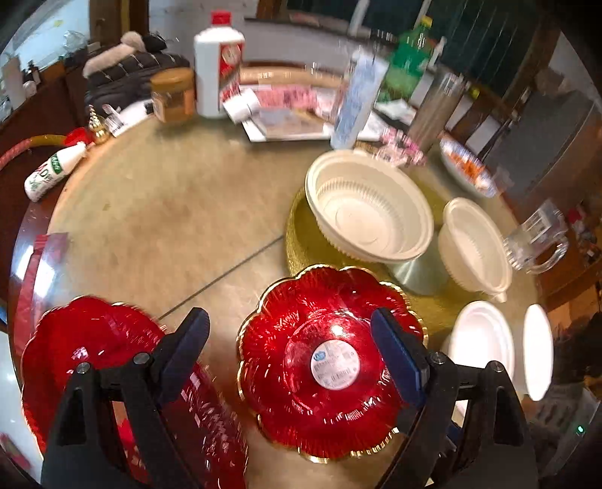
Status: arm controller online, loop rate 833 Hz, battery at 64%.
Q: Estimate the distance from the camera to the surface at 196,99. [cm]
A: 30.3 centimeters
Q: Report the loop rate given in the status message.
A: The loop rate is 833 Hz.
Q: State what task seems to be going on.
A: A gripper seems to be handling or arranging dishes on a table.
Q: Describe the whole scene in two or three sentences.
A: A cluttered round table holds shiny red dishes with gold scalloped rims, cream ribbed bowls and some white dishes. Bottles, a jar, papers and other household items sit towards the back, and a clear glass mug is on the right. Dark gripper fingers reach in from the bottom of the view.
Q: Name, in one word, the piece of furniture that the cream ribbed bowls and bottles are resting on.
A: Table
